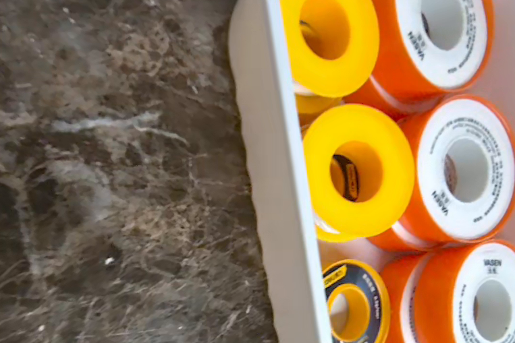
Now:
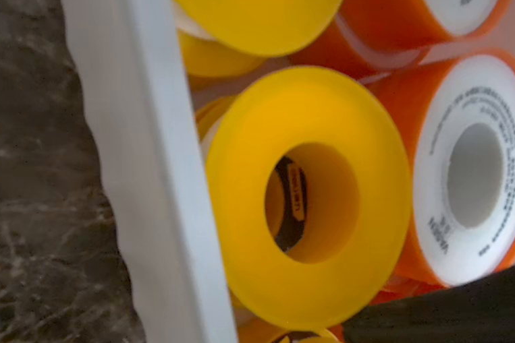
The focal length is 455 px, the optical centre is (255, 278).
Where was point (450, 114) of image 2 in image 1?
[443, 132]
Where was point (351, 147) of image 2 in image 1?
[378, 145]
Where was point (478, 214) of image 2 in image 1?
[474, 194]
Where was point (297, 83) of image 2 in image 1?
[348, 113]
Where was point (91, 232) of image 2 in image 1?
[241, 197]
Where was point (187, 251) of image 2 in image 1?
[296, 167]
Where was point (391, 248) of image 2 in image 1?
[404, 199]
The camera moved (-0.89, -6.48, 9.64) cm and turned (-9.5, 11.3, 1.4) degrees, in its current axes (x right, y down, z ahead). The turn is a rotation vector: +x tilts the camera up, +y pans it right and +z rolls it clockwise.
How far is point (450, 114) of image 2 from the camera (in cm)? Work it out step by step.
Match in image 1: (443, 132)
Lens distortion: small, but non-square pixels can throw off triangulation
Depth by eye ≈ 13.2 cm
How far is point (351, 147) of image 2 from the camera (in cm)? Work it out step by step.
Match in image 1: (378, 145)
Lens distortion: small, but non-square pixels can throw off triangulation
Depth by eye ≈ 11.1 cm
